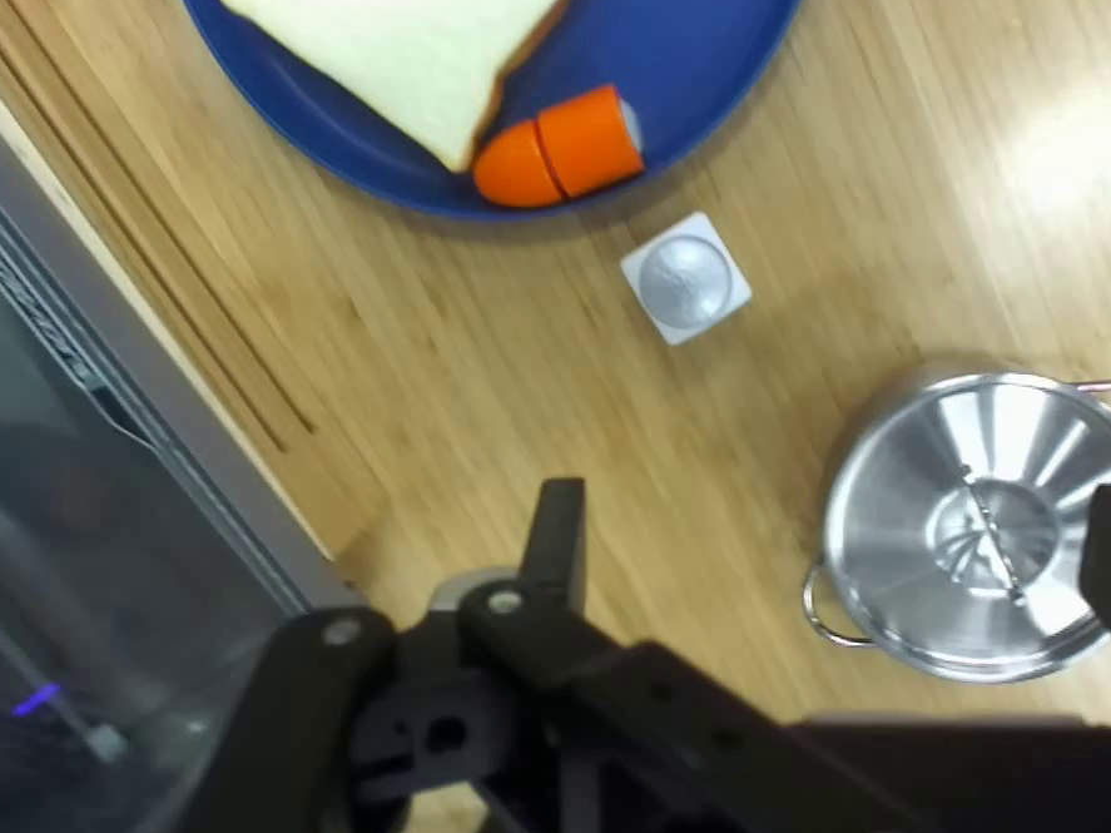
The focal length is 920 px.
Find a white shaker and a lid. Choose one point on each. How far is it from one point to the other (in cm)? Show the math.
White shaker: at (684, 281), depth ≈ 31.4 cm
Lid: at (897, 535), depth ≈ 33.8 cm
Gap in the image plane ≈ 12.0 cm
Depth gap = 33.8 - 31.4 = 2.4 cm
Straight-line distance = √(gap in the image plane² + depth gap²) = √(12.0² + 2.4²) = 12.2 cm
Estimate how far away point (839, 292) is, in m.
0.37
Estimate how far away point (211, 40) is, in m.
0.35
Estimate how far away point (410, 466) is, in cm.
41.2
